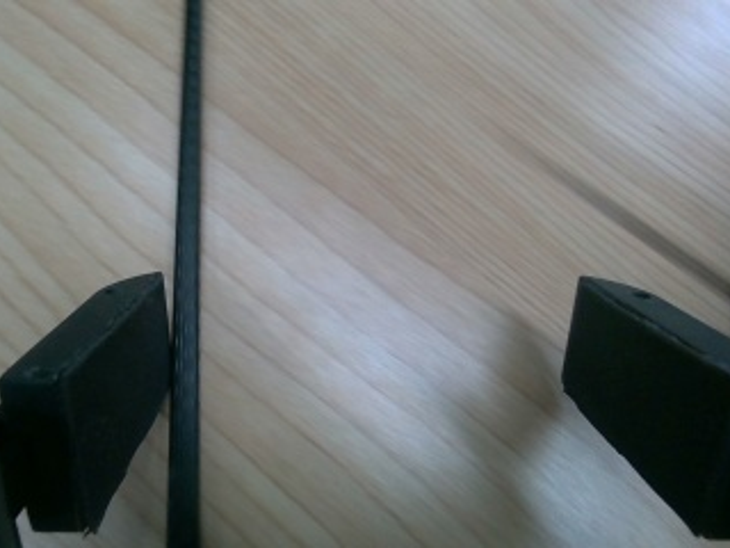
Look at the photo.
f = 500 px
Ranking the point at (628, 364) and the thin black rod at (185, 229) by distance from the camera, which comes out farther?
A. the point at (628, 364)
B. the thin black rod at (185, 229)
B
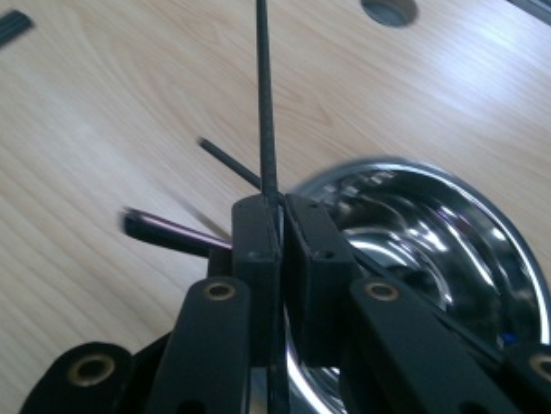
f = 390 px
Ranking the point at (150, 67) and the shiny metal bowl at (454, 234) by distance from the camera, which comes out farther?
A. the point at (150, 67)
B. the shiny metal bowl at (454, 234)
A
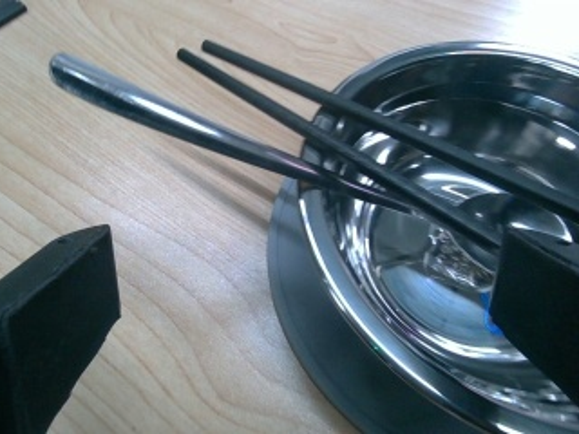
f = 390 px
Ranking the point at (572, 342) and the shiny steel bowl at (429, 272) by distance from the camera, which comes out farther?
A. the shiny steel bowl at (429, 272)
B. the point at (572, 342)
A
